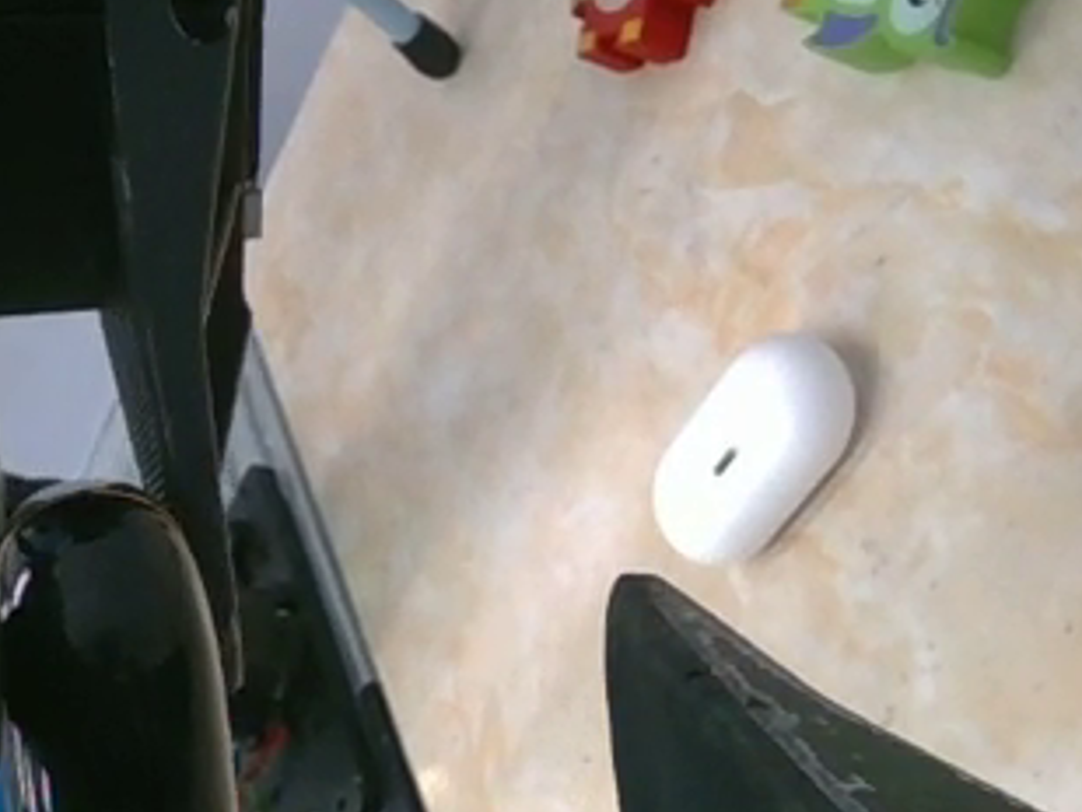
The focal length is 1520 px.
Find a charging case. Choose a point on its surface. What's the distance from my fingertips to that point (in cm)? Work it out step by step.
Where the fingertips would meet: at (307, 604), depth ≈ 14.9 cm
Charging case: at (765, 439), depth ≈ 37.4 cm
Forward = object depth - fingertip depth = 37.4 - 14.9 = 22.5 cm
Right of the fingertips ≈ 10.7 cm
Down from the fingertips ≈ -1.0 cm
Distance = sqrt(forward^2 + right^2 + down^2) = sqrt(22.5^2 + 10.7^2 + (-1.0)^2) = 24.9 cm
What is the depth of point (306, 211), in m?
0.72
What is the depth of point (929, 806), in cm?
8.9
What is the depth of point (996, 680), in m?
0.33
